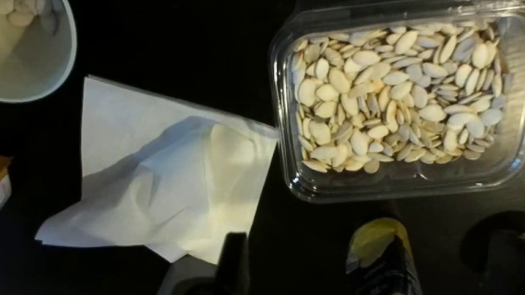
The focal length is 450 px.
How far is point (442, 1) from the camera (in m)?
0.297
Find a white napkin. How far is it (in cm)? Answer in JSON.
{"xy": [178, 156], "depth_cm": 38.5}
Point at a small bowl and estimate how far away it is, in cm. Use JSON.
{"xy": [2, 60], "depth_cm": 32.8}
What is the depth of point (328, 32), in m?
0.290
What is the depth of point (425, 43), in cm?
30.3
